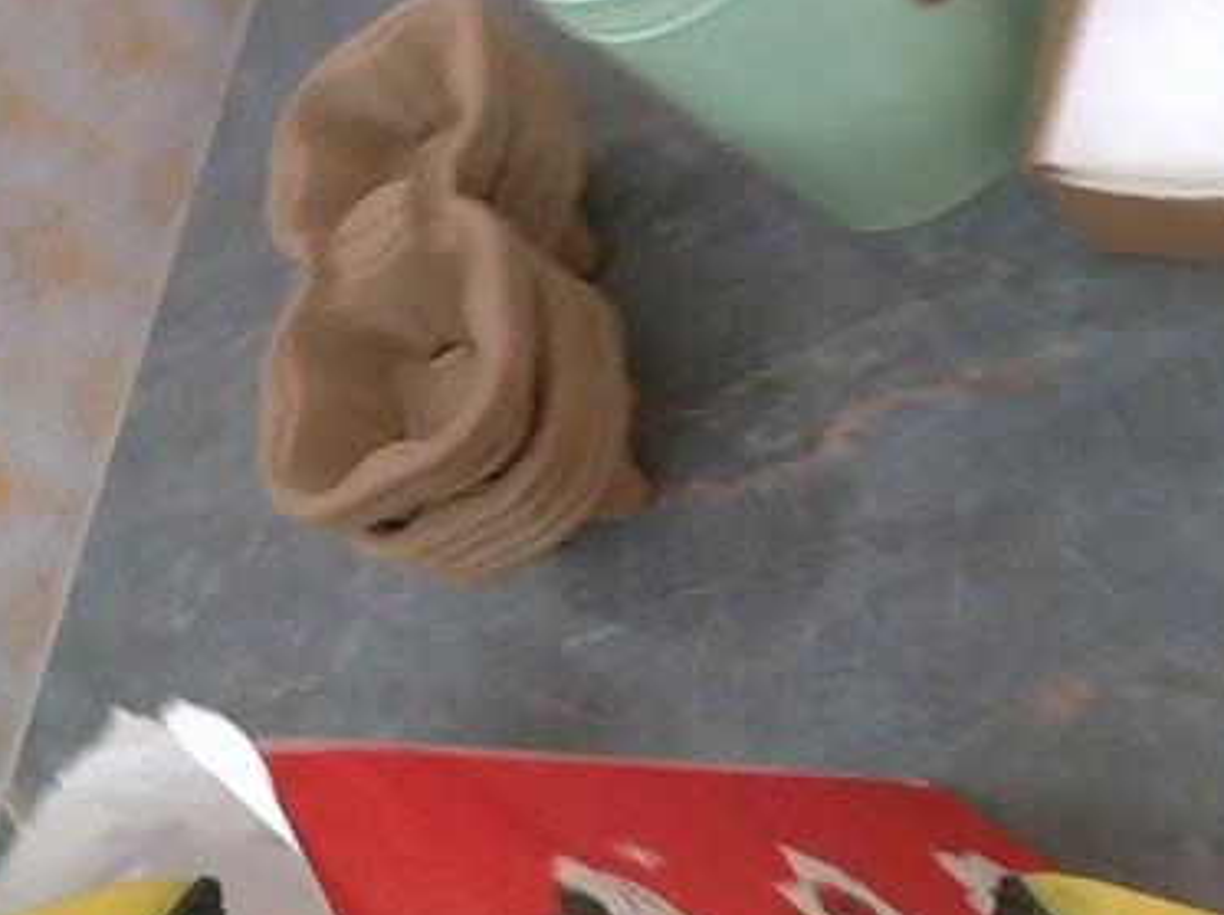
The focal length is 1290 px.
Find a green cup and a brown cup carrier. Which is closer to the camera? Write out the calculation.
Green cup: at (789, 27), depth ≈ 33.8 cm
Brown cup carrier: at (415, 405), depth ≈ 45.3 cm
Comparison: 33.8 < 45.3
Closer to the camera: green cup
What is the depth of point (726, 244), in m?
0.479
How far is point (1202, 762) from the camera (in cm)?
33.5
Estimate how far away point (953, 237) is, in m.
0.419
